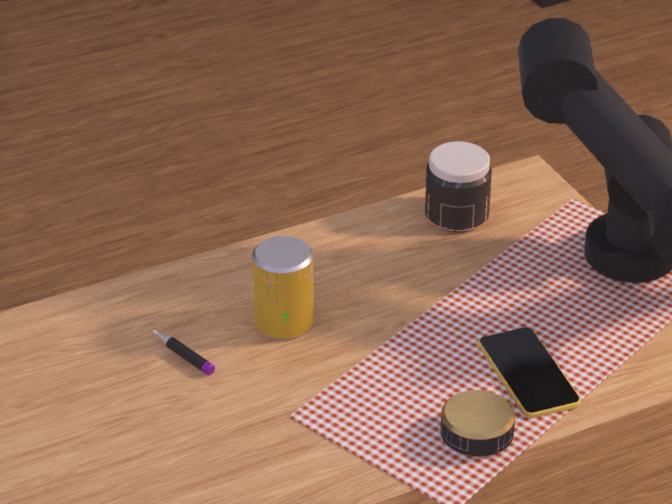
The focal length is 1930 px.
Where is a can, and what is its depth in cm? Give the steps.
Pixel: (477, 423)
Opposite edges: (441, 423), (514, 423)
Size in pixels = 514 - 441 = 73 px
True size ~ 8.3 cm
Distance from the camera = focal length * true size / size in pixels = 1930 * 8.3 / 73 = 219.4 cm
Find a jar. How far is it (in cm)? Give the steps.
Pixel: (458, 186)
Opposite edges: (456, 232), (459, 142)
Size in pixels = sqrt((459 - 456)**2 + (232 - 142)**2) = 90 px
True size ~ 11.9 cm
Distance from the camera = focal length * true size / size in pixels = 1930 * 11.9 / 90 = 255.2 cm
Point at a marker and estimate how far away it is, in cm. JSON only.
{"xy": [186, 354], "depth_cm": 232.8}
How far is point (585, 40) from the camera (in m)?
2.341
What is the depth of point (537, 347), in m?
2.343
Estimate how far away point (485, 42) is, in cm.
472.9
